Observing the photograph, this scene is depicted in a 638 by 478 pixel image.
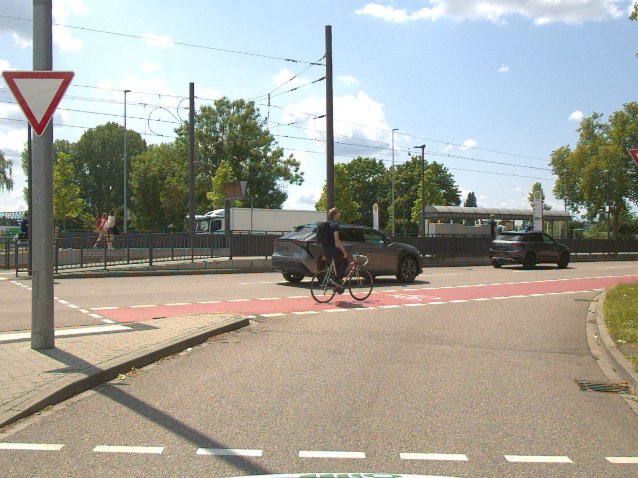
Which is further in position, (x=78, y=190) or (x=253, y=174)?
(x=253, y=174)

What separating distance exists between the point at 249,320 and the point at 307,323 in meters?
1.00

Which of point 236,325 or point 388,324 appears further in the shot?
point 388,324

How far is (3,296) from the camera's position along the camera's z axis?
44.4ft

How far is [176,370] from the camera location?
23.3ft

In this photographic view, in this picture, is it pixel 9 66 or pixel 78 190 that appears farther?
pixel 78 190

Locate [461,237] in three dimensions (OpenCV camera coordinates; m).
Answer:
(6.41, -0.06, 29.04)

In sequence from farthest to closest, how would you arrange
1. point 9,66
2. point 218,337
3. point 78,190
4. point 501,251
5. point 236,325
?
point 78,190 → point 501,251 → point 236,325 → point 218,337 → point 9,66

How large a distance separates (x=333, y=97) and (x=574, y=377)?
63.7ft

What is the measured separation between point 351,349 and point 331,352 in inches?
13.5

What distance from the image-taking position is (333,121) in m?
24.9

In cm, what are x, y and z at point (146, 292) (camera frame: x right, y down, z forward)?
(-400, 119, 1496)

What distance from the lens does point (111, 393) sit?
19.9 ft

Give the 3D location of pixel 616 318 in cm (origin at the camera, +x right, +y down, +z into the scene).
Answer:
(486, 124, 1054)

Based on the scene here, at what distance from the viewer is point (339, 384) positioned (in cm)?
668

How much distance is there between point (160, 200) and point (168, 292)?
6550 centimetres

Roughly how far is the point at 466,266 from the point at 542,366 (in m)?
20.7

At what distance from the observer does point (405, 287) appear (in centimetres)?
1714

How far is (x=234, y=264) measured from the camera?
70.9ft

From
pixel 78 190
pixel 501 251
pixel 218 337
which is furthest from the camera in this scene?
pixel 78 190

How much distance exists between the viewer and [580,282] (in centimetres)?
1956

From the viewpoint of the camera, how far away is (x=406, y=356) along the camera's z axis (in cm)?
808

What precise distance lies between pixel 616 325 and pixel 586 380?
11.0 ft
